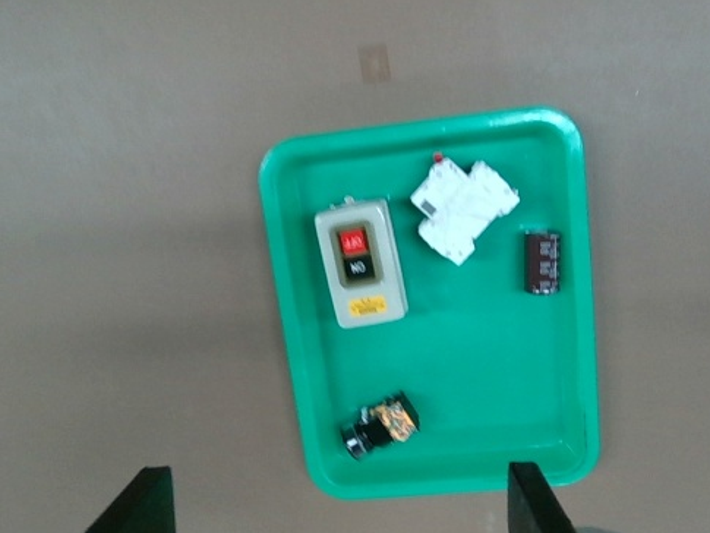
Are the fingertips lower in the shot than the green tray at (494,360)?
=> yes
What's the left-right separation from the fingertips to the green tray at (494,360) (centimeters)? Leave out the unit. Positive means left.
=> -11.3
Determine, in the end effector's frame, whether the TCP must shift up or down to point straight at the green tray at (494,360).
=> down
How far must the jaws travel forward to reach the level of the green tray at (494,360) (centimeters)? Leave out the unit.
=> 34.3
